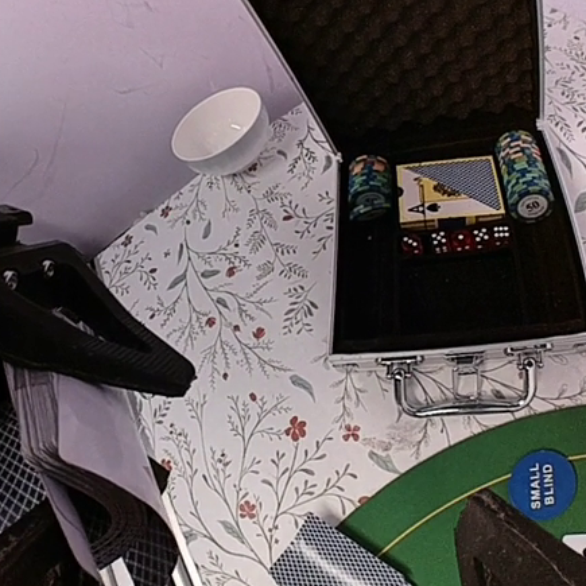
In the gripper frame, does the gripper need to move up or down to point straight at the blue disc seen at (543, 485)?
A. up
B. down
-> B.
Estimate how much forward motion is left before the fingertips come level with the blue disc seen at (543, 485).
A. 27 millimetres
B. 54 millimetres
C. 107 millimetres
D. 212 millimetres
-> C.
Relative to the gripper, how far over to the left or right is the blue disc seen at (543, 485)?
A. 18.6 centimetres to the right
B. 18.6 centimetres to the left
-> A.
